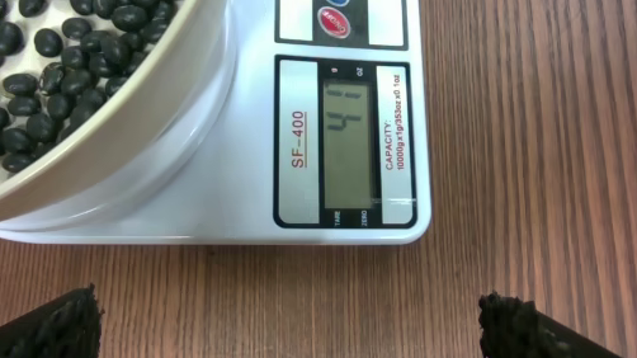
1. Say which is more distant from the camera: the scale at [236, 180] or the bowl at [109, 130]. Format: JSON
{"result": "scale"}
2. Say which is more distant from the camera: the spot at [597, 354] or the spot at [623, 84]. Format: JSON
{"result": "spot at [623, 84]"}
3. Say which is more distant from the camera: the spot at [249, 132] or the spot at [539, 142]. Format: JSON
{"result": "spot at [539, 142]"}
